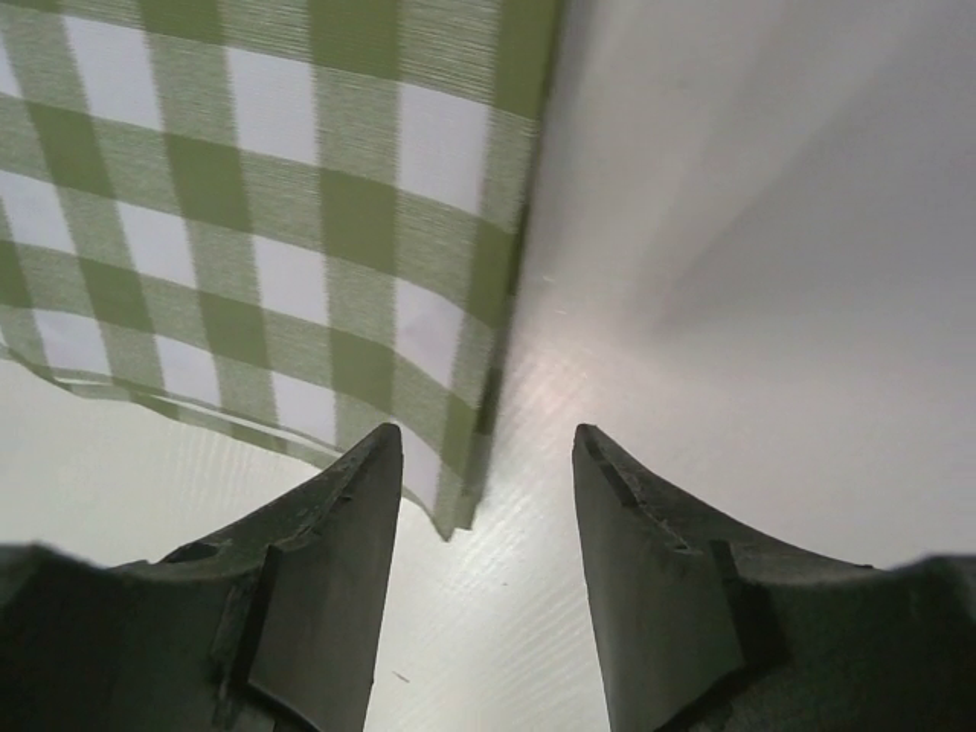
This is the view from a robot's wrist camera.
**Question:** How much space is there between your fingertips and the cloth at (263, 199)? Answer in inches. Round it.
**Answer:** My estimate: 4 inches.

